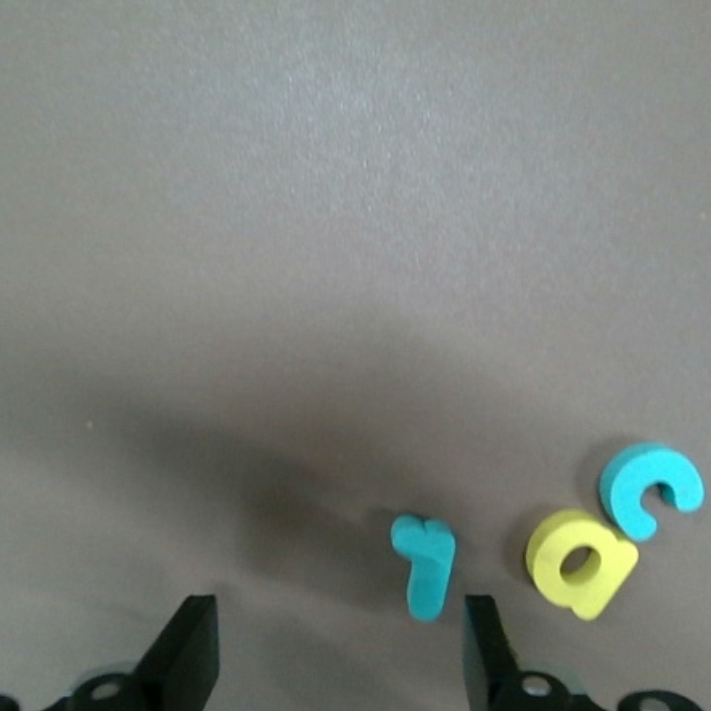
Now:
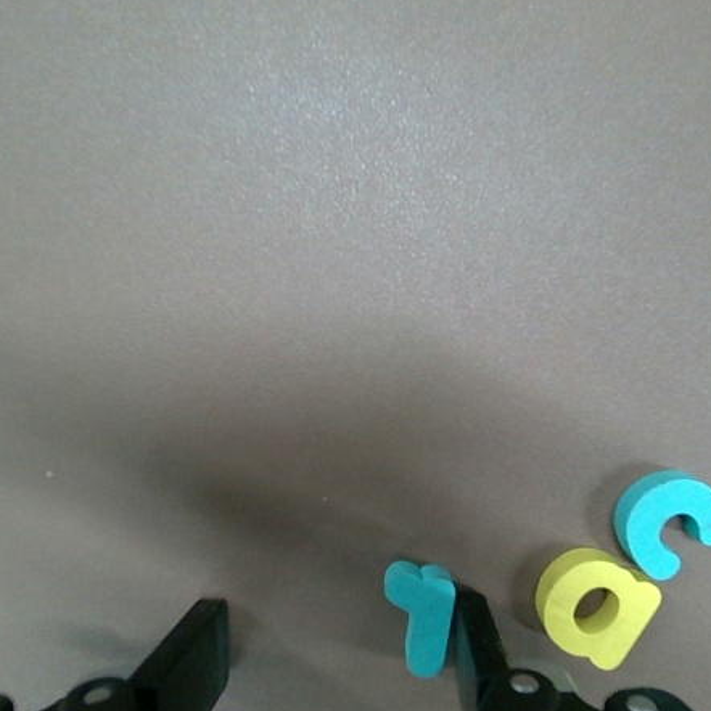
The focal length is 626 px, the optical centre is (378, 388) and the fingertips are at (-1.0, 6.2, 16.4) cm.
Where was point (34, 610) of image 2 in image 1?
[42, 584]
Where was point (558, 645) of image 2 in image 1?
[545, 596]
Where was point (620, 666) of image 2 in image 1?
[598, 617]
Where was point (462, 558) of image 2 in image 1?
[462, 515]
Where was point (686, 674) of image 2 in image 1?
[657, 627]
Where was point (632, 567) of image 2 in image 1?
[614, 527]
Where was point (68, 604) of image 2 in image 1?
[75, 577]
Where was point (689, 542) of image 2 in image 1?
[665, 507]
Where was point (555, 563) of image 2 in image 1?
[545, 522]
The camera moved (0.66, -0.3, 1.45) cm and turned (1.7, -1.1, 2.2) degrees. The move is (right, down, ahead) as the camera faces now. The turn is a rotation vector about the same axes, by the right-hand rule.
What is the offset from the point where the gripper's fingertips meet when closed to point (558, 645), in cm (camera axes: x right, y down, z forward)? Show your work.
Match in image 1: (545, 596)
Lens distortion: small
With the camera's turn undone = (545, 596) rotated by (-1.7, 1.1, -2.2) degrees = (568, 611)
Parallax in y = 611 - 645 = -34 px
Pixels from centre = 611 - 388 = 223 px
Depth = (focal length × move down - pixels from centre × move ahead) / parallax = (626 × (-0.3) - 223 × 1.45) / (-34) = (-187.8 - 323.35) / (-34) = -511.15 / (-34) = 15.0 cm
Right of the camera = (x - centre x) × depth / focal length = (558 - 378) × 15.0 / 626 = 4.3 cm
Down from the camera = (y - centre y) × depth / focal length = (645 - 388) × 15.0 / 626 = 6.2 cm
Offset = (right, down, depth) - fingertips = (4.3, 6.2, 15.0) - (-1.0, 6.2, 16.4) = (5.3, 0.0, -1.4) cm
Between the fingers? no
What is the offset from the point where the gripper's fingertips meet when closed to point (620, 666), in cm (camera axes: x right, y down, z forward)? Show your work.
Match in image 1: (598, 617)
Lens distortion: small
With the camera's turn undone = (598, 617) rotated by (-1.7, 1.1, -2.2) degrees = (623, 631)
Parallax in y = 631 - 666 = -35 px
Pixels from centre = 631 - 388 = 243 px
Depth = (focal length × move down - pixels from centre × move ahead) / parallax = (626 × (-0.3) - 243 × 1.45) / (-35) = (-187.8 - 352.35) / (-35) = -540.15 / (-35) = 15.4 cm
Right of the camera = (x - centre x) × depth / focal length = (620 - 378) × 15.4 / 626 = 6.0 cm
Down from the camera = (y - centre y) × depth / focal length = (666 - 388) × 15.4 / 626 = 6.8 cm
Offset = (right, down, depth) - fingertips = (6.0, 6.8, 15.4) - (-1.0, 6.2, 16.4) = (7.0, 0.6, -1.0) cm
Between the fingers? no
